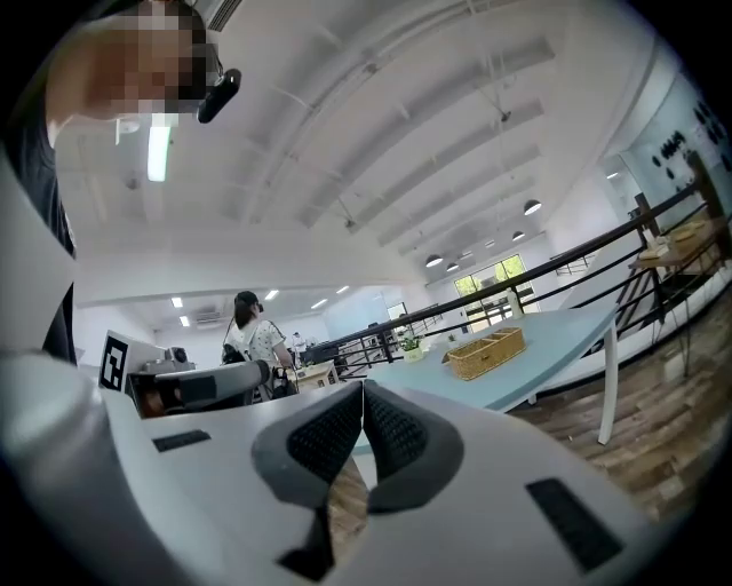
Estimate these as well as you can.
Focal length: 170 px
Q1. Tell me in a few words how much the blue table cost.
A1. Can't tell from the photo.

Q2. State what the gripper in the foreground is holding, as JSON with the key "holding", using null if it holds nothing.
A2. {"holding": null}

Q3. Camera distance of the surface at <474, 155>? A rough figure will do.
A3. Around 2.8 m.

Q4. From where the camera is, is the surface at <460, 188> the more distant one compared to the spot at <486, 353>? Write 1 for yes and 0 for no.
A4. 1

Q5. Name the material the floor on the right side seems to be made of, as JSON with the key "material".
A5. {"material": "wood"}

